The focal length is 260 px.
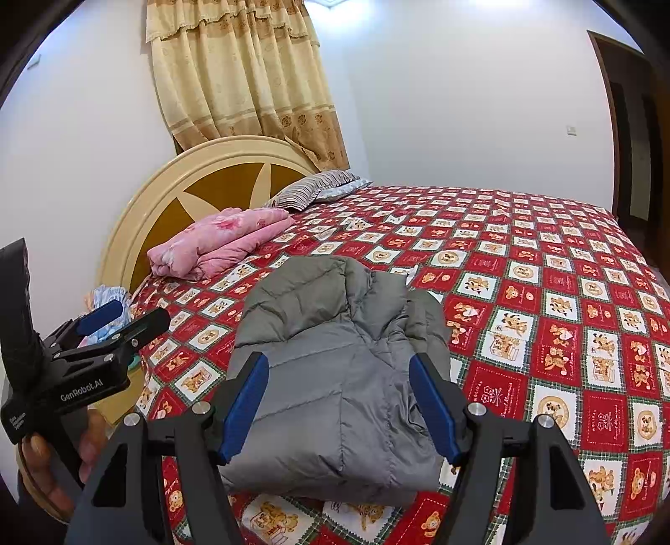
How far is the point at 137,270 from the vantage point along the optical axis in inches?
39.25

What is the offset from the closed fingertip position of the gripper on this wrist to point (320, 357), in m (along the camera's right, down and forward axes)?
(-0.019, 0.037, 0.142)

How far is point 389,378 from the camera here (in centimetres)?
22.8

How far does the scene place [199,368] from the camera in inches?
16.34

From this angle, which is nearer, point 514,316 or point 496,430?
point 496,430

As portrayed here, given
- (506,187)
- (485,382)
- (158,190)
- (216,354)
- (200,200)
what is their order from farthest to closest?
(506,187) → (200,200) → (158,190) → (216,354) → (485,382)

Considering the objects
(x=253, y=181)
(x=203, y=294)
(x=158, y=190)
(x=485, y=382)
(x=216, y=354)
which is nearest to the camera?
(x=485, y=382)

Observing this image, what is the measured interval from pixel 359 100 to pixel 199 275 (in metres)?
2.346

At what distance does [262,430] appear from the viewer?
20.2 centimetres

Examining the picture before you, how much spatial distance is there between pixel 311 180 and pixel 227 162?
52.3cm

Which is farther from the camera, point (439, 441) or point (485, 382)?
point (485, 382)

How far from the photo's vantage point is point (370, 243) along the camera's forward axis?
0.759 m

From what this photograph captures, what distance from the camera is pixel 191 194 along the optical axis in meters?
1.145

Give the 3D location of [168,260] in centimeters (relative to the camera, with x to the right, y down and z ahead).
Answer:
(-59.4, -10.2, 76.1)

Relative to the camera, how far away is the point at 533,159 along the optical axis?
1.452m

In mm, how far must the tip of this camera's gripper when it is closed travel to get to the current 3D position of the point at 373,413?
104

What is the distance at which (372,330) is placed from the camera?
0.304 m

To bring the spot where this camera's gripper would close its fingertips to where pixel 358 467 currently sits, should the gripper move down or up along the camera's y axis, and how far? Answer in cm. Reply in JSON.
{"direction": "down", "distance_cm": 10.1}

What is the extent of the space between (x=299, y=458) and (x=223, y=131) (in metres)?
1.645

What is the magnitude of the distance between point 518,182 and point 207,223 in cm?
227.2

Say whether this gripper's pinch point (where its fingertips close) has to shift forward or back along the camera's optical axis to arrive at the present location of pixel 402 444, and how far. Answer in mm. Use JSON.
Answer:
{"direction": "forward", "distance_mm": 50}

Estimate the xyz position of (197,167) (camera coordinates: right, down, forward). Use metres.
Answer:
(-0.754, -0.655, 1.127)

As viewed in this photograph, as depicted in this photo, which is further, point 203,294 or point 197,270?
point 197,270

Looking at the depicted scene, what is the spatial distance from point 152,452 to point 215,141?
61.05 inches

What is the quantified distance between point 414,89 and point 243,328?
244.9cm

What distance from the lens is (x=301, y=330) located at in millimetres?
336

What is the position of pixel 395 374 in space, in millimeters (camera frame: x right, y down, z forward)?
(56, 81, 232)
